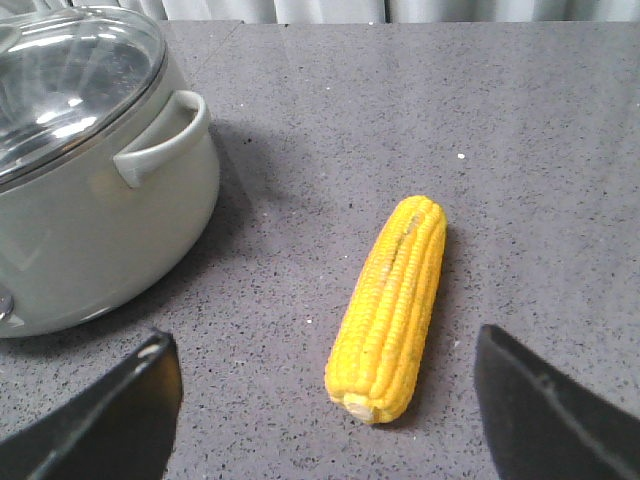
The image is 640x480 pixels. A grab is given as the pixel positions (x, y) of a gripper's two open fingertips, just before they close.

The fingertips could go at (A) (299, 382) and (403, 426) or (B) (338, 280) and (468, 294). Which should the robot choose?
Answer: B

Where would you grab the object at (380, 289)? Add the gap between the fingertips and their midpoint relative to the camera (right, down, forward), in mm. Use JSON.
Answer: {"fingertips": [[347, 291], [451, 313]], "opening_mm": 68, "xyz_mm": [47, 46, 311]}

